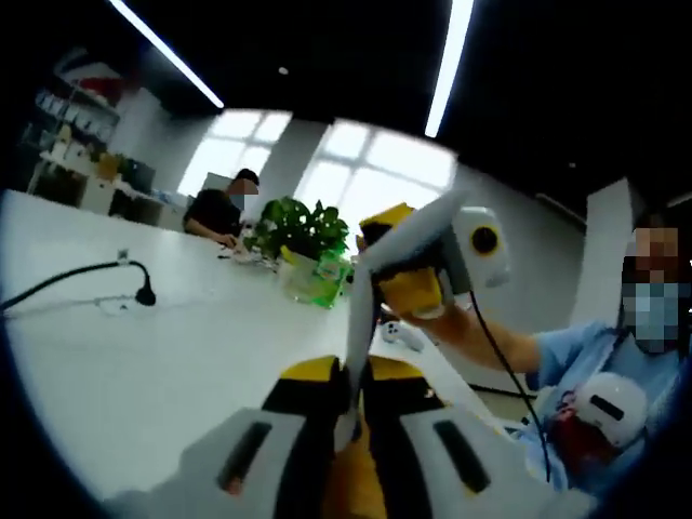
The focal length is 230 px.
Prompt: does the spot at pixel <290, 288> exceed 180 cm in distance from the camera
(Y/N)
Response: N.

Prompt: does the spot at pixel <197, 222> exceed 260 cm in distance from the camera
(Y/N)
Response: N.

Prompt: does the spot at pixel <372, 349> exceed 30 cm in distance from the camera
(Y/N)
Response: Y.

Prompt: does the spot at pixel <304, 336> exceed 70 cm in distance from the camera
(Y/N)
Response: N.

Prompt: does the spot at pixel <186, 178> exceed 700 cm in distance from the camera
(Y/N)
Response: N.

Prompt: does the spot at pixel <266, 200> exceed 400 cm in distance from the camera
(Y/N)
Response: N.

